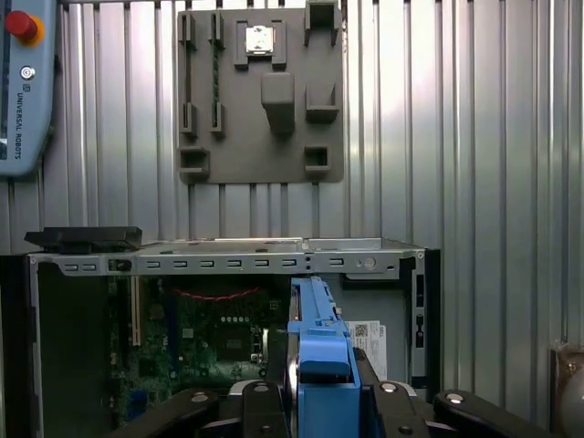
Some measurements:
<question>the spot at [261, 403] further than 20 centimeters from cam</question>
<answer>No.</answer>
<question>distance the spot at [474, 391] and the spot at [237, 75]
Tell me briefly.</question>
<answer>Straight-line distance, the spot at [474, 391] to the spot at [237, 75]: 50.5 centimeters.</answer>
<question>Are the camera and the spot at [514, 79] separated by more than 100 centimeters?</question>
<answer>No.</answer>
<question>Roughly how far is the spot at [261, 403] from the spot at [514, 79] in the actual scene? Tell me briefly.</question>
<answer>Measured point to point, the spot at [261, 403] and the spot at [514, 79] are 51.4 centimeters apart.</answer>
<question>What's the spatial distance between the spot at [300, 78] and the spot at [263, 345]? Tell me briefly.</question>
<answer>The distance from the spot at [300, 78] to the spot at [263, 345] is 33.5 centimeters.</answer>
